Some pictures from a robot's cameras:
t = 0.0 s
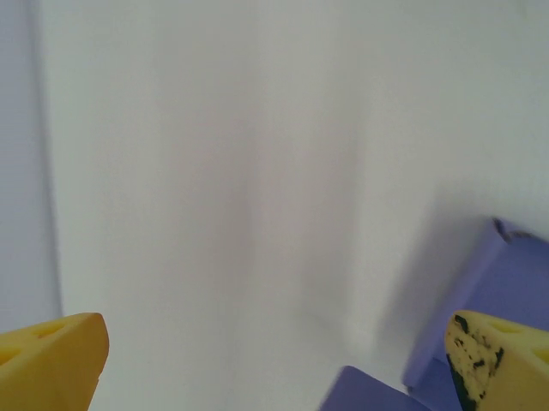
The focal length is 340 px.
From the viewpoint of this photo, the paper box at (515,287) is 0.189 m away.
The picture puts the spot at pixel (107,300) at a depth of 0.395 m.
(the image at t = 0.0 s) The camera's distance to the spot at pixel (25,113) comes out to 0.383 m.
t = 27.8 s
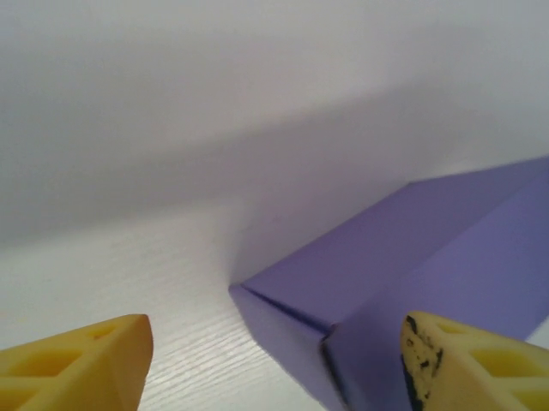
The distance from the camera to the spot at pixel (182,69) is 0.175 m.
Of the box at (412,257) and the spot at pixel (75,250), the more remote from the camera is the spot at pixel (75,250).
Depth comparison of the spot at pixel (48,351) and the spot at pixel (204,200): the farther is the spot at pixel (204,200).
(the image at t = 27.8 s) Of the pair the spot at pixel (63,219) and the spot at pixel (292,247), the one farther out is the spot at pixel (292,247).
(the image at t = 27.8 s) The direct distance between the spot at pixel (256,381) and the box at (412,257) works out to 0.126 m.
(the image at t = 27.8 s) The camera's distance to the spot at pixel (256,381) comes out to 0.195 m.
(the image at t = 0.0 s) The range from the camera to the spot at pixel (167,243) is 0.328 m.
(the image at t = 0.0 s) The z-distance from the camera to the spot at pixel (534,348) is 0.069 m.
